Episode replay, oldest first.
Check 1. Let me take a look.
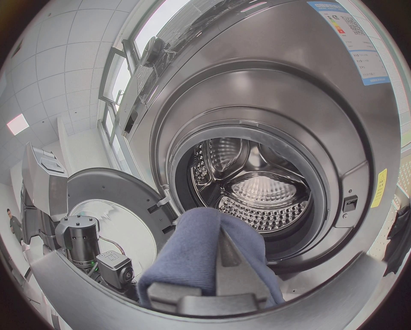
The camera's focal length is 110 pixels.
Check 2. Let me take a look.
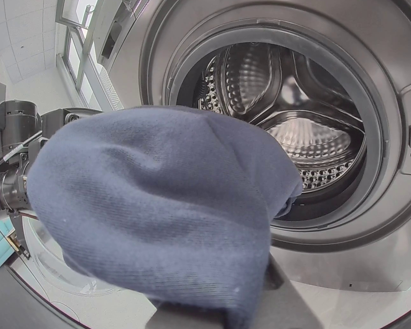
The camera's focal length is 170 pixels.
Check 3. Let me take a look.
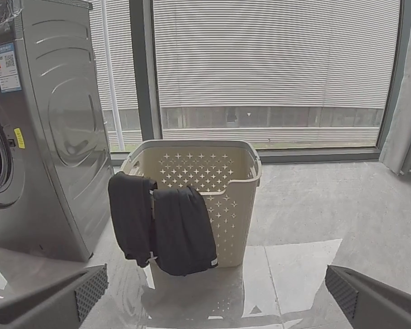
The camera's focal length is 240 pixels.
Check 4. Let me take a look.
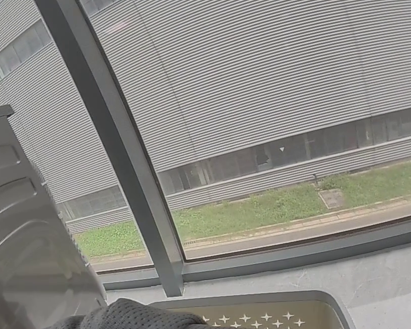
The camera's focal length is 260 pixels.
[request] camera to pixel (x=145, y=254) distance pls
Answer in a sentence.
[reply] That's 105.0 centimeters.
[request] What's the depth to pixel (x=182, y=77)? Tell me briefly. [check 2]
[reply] Somewhere near 20.6 centimeters.
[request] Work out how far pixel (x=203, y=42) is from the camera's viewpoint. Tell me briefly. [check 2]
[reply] Maybe 15.4 centimeters.
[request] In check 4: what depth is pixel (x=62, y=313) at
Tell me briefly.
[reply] Approximately 45.2 centimeters.
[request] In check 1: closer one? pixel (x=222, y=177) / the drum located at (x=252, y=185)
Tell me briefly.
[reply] Closer: the drum located at (x=252, y=185)
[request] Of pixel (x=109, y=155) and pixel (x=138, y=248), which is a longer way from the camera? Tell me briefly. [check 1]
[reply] Pixel (x=109, y=155).
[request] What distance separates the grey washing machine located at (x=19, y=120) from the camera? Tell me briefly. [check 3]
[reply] 47.6 centimeters.
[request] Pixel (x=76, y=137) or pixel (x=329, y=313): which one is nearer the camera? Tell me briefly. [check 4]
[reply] Pixel (x=329, y=313), I think.
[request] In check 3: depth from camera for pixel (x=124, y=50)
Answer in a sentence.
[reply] Its depth is about 107.9 centimeters.
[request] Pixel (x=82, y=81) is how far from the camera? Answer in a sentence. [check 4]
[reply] It's about 70.3 centimeters away.
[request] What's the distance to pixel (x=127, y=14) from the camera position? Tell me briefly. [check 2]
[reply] Roughly 18.1 centimeters.
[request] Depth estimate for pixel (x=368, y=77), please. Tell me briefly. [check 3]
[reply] Roughly 118.6 centimeters from the viewpoint.
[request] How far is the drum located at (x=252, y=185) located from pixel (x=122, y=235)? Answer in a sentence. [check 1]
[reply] They're about 51.4 centimeters apart.
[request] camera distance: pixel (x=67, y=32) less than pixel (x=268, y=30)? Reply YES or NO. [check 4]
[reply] YES
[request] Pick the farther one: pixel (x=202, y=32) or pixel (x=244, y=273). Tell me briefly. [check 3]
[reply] Farther: pixel (x=202, y=32)
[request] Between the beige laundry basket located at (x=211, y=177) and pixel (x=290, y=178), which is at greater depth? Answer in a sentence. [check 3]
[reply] My answer is pixel (x=290, y=178).
